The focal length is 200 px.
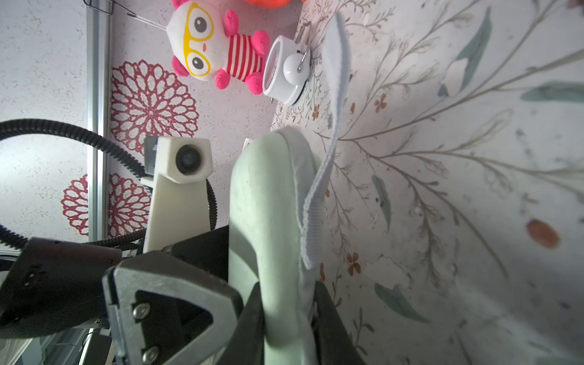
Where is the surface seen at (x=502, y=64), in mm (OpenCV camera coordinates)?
(84, -42, 80)

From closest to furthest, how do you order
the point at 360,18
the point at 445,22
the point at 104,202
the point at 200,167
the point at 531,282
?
the point at 531,282, the point at 445,22, the point at 200,167, the point at 360,18, the point at 104,202

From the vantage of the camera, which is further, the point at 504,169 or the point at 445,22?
the point at 445,22

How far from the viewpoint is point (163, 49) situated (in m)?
0.452

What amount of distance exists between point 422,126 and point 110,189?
0.686 m

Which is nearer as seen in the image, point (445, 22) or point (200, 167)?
point (445, 22)

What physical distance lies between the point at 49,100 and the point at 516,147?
71.1 cm

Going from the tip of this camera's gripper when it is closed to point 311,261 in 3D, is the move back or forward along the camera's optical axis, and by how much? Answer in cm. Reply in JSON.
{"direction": "back", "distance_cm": 1.8}

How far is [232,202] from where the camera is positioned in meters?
0.107

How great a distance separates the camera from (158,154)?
141 millimetres

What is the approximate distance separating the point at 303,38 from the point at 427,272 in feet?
1.239

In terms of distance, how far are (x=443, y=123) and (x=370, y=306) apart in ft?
0.331

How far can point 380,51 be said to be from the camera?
0.503 ft

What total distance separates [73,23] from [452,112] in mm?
636

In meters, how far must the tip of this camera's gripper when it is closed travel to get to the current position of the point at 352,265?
0.062

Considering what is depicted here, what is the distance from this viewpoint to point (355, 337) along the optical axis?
12.5 centimetres

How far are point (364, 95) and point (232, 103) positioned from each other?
1.425 feet

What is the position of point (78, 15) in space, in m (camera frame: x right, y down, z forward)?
(-0.408, -0.295, 0.394)

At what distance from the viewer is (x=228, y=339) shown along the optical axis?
0.082 meters

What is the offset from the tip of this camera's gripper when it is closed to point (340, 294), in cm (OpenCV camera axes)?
(3.6, 2.6, 5.0)

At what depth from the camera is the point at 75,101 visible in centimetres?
44.7

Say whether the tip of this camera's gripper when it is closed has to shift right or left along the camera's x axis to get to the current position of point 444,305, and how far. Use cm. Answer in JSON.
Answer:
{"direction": "right", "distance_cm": 6.3}

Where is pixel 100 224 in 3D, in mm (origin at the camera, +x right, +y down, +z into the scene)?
(-492, 112, 531)

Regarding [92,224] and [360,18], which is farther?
[92,224]

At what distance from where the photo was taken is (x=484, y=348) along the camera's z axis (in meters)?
0.070

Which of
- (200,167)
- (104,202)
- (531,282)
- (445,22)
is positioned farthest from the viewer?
(104,202)

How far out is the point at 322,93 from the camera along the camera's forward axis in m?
0.237
